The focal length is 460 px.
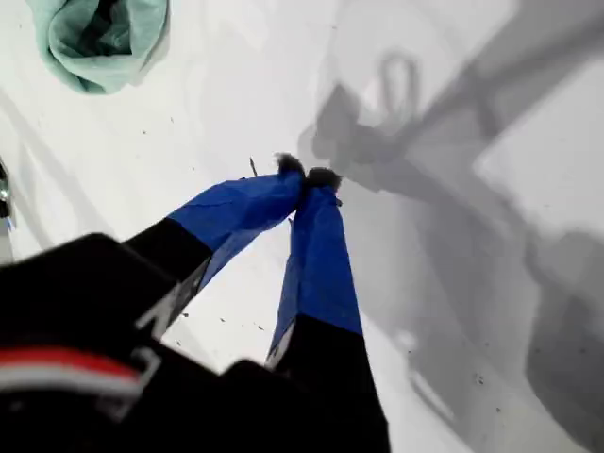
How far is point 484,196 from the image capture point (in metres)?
0.135

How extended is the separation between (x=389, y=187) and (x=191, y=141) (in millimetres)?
123

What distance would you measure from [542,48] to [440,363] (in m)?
0.106

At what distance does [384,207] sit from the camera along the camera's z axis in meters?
0.161

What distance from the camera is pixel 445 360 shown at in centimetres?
16.4

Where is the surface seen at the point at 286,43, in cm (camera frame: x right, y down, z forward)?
(-0.5, -6.7, 17.1)

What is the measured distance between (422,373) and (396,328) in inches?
0.73

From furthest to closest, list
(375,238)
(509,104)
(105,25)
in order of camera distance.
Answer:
(105,25), (375,238), (509,104)

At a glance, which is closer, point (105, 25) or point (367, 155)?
point (367, 155)

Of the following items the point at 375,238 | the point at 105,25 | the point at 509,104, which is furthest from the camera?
the point at 105,25

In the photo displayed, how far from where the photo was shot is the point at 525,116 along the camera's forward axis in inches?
4.77

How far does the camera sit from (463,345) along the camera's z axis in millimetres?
156

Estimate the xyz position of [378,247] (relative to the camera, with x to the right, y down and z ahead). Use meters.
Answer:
(0.029, 0.008, 0.169)

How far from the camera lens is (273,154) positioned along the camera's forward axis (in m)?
0.195

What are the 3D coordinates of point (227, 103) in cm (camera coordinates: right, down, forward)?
(-3.2, -5.5, 20.8)

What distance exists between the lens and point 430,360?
0.553ft

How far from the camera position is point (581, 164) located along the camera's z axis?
4.56 inches

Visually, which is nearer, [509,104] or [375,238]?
[509,104]

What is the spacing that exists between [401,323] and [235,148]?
0.106 metres

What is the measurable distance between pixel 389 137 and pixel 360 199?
0.087ft

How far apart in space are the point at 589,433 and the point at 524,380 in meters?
0.021

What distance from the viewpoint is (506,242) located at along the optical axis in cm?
13.5
